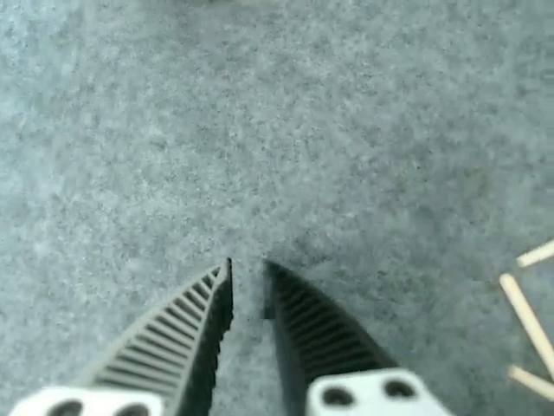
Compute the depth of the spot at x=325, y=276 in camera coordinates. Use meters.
0.167 m

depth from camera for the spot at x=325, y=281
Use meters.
0.167 m

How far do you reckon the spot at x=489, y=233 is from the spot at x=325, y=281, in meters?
0.076 m

